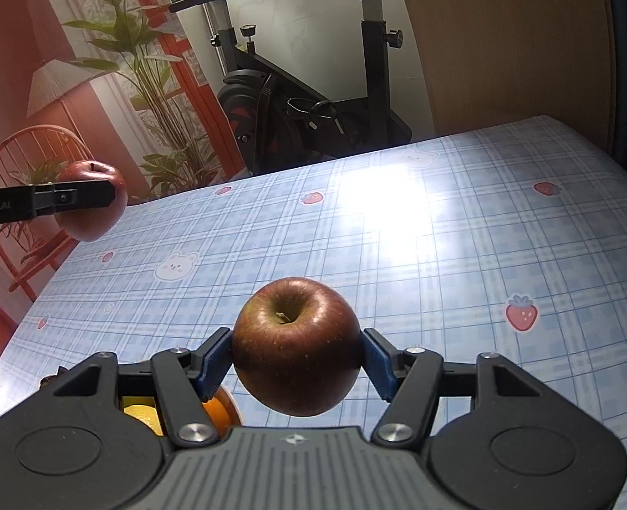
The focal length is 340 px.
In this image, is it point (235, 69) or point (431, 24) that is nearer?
point (431, 24)

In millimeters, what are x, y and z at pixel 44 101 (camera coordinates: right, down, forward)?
(-776, -450, 685)

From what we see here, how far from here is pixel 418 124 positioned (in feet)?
3.903

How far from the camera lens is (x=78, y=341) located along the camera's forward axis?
353mm

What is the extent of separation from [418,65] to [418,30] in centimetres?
71.0

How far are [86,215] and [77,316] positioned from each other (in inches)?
12.02

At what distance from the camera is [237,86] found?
1148 mm

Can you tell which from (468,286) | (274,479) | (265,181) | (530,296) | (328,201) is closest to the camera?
(274,479)

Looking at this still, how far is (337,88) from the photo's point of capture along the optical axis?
1278 millimetres

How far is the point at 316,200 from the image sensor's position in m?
0.409

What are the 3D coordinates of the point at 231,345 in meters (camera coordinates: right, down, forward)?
(-0.030, 0.034, 0.123)

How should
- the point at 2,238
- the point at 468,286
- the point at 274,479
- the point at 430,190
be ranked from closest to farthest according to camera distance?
the point at 274,479, the point at 468,286, the point at 430,190, the point at 2,238

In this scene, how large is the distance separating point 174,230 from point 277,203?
16.9cm

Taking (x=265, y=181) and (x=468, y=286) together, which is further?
(x=265, y=181)

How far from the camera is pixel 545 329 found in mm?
194

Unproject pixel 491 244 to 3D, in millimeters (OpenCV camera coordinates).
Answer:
(154, -9, 268)

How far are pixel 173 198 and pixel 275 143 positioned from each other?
0.781 m

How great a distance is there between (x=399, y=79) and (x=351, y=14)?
29.9 cm

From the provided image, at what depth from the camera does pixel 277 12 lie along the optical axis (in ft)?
3.746

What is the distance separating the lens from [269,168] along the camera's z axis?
4.577 feet

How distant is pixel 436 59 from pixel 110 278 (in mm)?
601

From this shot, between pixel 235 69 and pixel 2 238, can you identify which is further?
pixel 235 69

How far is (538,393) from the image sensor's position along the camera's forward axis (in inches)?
2.50
